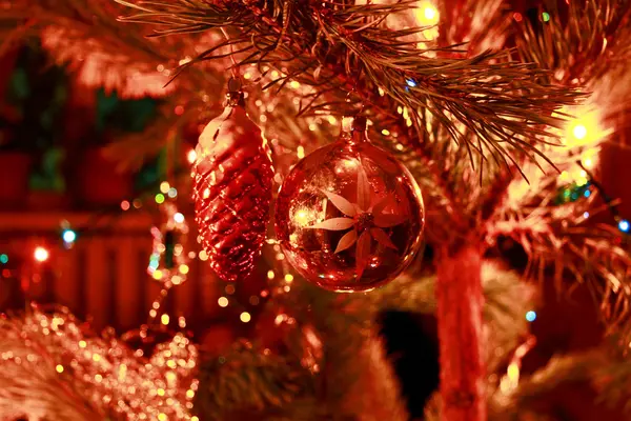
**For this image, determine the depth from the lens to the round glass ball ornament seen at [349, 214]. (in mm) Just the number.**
487

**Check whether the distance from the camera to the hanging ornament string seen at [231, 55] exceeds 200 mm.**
Yes

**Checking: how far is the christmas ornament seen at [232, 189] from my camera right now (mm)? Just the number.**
504

